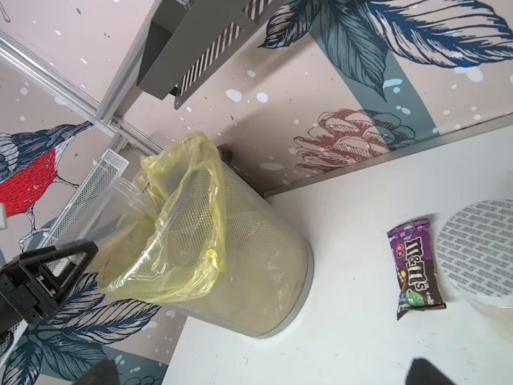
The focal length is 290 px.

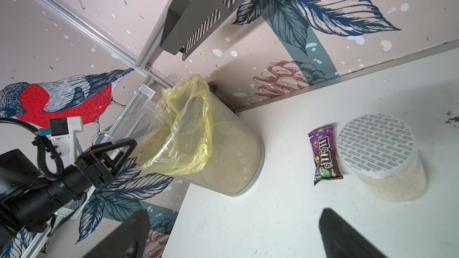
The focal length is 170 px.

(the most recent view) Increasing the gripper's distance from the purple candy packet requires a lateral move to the left.
